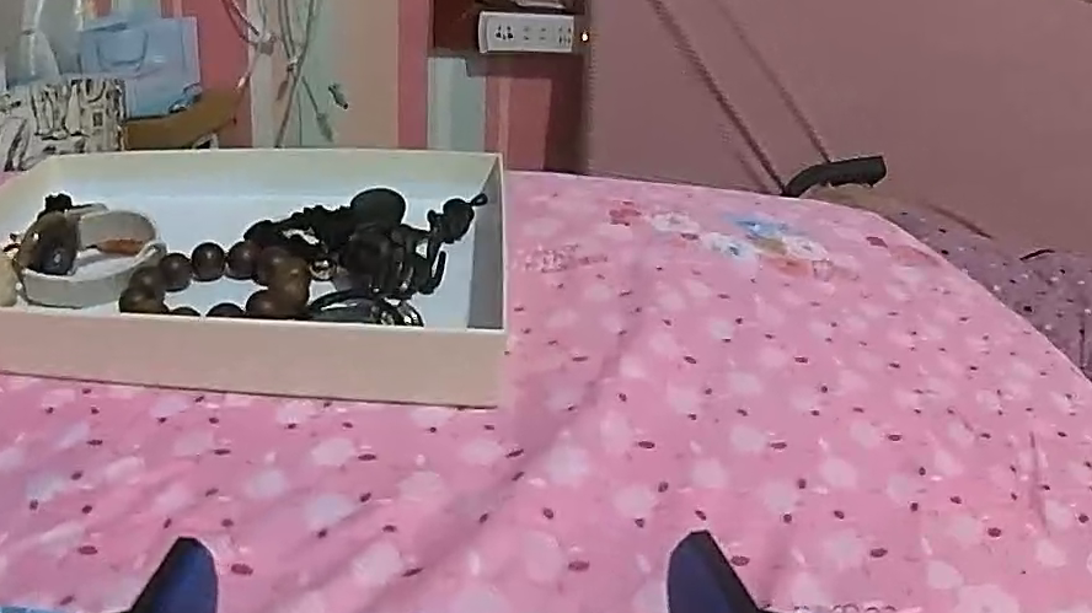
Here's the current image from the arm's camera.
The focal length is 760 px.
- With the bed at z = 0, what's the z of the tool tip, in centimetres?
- Around 6.5 centimeters
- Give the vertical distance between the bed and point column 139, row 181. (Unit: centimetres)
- Around 2.1 centimeters
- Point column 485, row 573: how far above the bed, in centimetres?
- Around 0.0 centimeters
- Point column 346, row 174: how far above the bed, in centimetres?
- Around 2.3 centimeters
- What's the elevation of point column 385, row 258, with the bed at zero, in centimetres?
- Around 2.4 centimeters
